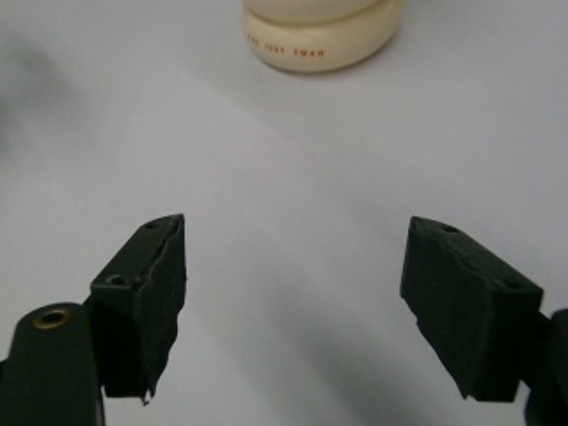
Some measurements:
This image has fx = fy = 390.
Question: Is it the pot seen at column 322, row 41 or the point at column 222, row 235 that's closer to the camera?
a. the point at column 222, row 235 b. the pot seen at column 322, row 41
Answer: a

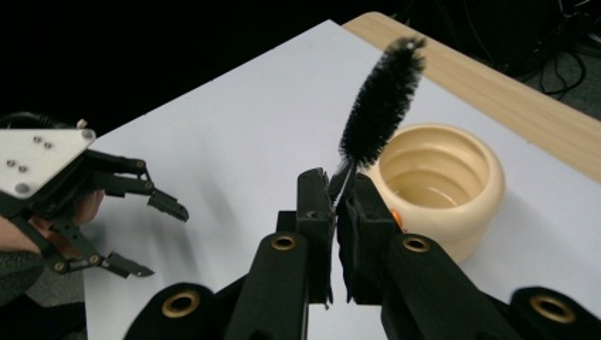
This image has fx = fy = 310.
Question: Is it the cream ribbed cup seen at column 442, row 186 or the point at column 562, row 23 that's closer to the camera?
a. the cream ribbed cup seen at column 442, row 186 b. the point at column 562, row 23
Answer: a

